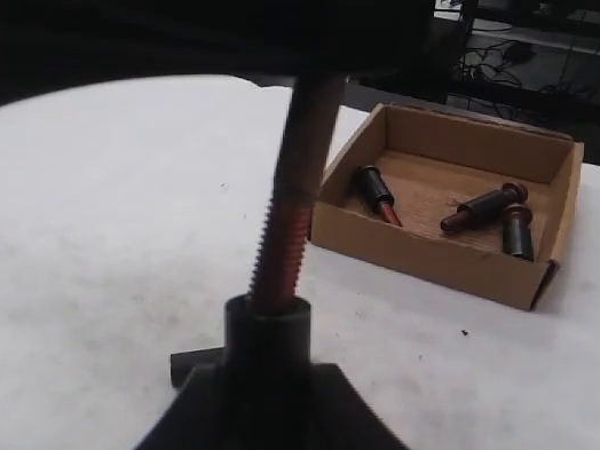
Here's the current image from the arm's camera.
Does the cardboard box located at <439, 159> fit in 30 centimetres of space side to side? yes
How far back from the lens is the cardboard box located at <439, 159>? Maybe 47.2 centimetres.
